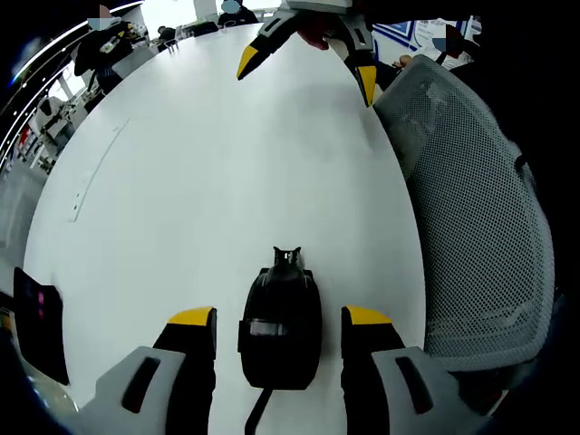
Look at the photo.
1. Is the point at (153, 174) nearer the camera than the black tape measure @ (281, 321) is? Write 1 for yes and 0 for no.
0
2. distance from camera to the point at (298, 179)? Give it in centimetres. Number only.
22.6
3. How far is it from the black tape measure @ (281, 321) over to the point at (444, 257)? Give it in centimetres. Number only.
21.8
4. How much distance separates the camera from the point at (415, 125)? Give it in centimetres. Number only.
22.2
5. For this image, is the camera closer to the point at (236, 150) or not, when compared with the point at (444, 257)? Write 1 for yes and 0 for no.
0
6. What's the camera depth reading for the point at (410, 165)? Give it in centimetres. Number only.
24.0
